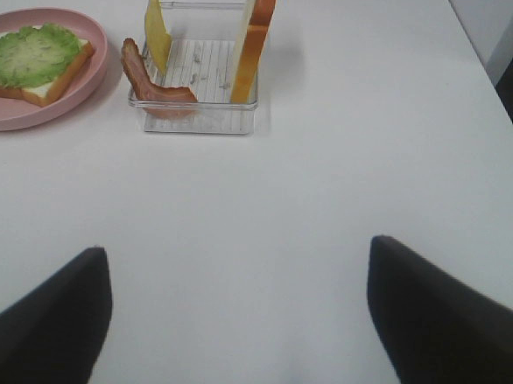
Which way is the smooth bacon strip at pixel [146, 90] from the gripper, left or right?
left
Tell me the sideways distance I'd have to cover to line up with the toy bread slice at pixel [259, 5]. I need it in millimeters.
32 millimeters to the right
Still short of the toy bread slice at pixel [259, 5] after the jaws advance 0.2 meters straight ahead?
yep
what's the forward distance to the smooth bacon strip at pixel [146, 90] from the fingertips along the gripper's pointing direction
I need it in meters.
0.346 meters
